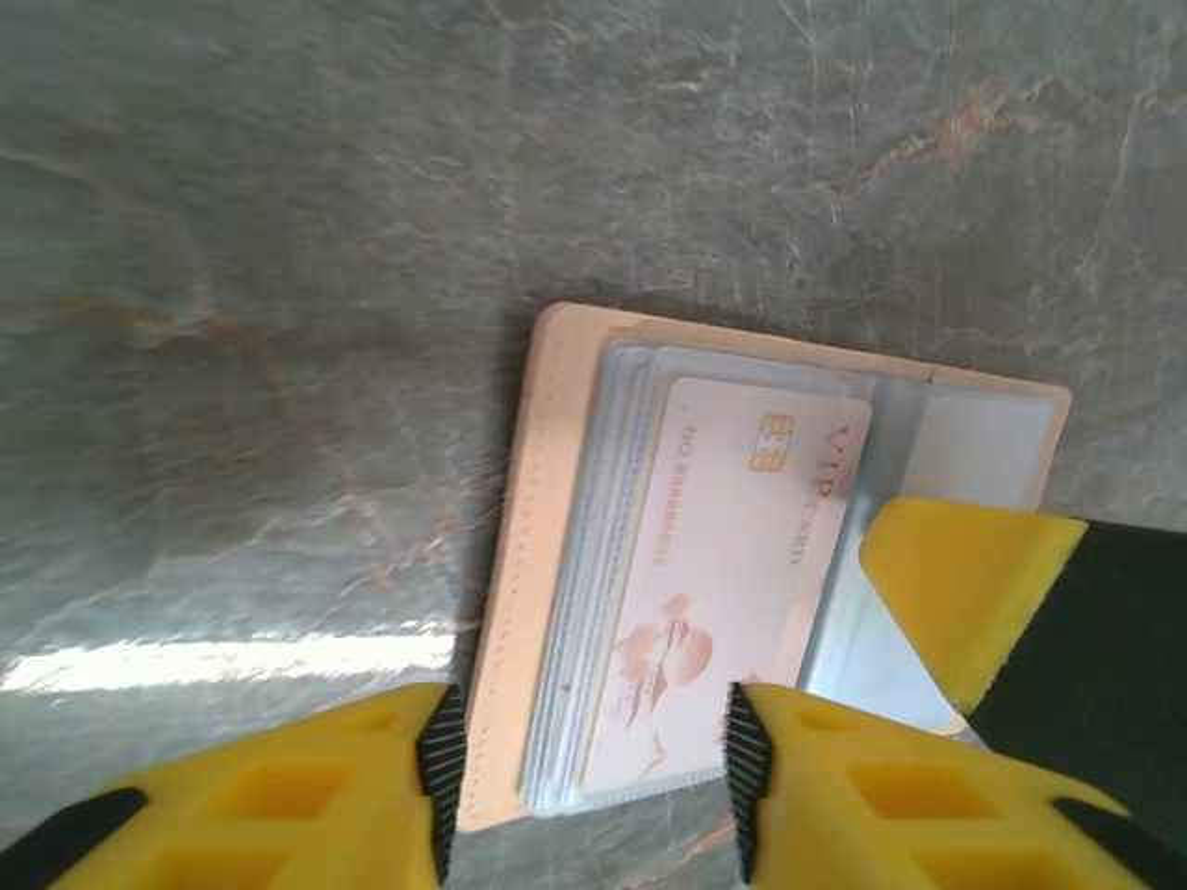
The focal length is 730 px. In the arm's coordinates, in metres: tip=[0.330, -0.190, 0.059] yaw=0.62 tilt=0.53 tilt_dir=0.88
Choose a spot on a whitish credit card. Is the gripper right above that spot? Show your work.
Whitish credit card: at (724, 577)
Spot straight below the gripper: (468, 568)
Gap right in the image ≈ 0.050 m
Gap up in the image ≈ -0.011 m
Image right, in the arm's axes = (cos(yaw), sin(yaw)) = (cos(0.62), sin(0.62)) = (0.814, 0.581)
Image up, in the arm's axes = (-sin(yaw), cos(yaw)) = (-0.581, 0.814)
Move = gap right · image right + gap up · image up = 0.050 · (0.814, 0.581) + (-0.011) · (-0.581, 0.814) = (0.047, 0.020) m
New position = tip + move = (0.330, -0.190) + (0.047, 0.020) = (0.377, -0.170) m
Length of the move = √(0.047² + 0.020²) = 0.051 m
Lined up (within 0.02 m)? 0.051 ≥ 0.02, so no
